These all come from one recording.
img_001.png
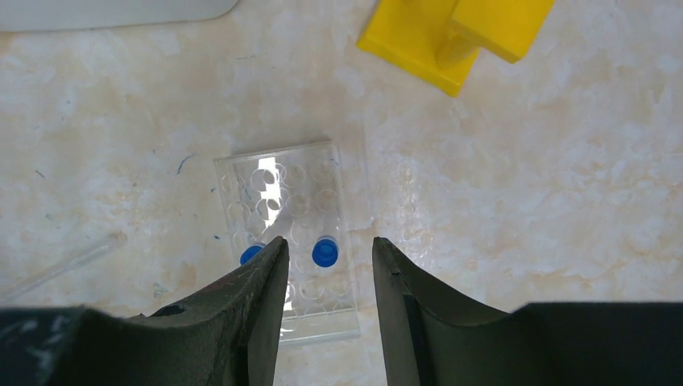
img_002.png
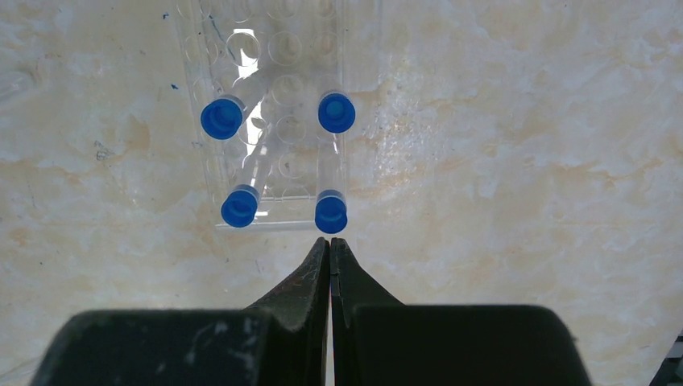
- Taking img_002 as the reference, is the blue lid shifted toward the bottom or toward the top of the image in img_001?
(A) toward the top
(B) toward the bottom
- (B)
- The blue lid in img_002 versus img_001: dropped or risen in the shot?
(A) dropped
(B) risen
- (B)
